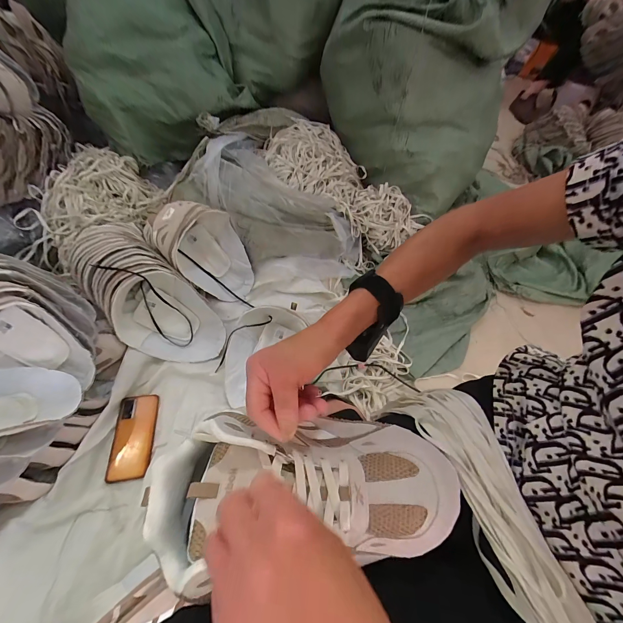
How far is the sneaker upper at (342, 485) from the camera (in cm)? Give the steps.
Endpoints: (143, 534), (456, 472)
True size ≈ 28.3 cm
Apparent size = √((456 - 143)² + (534 - 472)²) = 319 px
Focal length ≈ 290 px
Depth = focal length · true size / apparent size = 290 · 28.3 / 319 = 25.7 cm
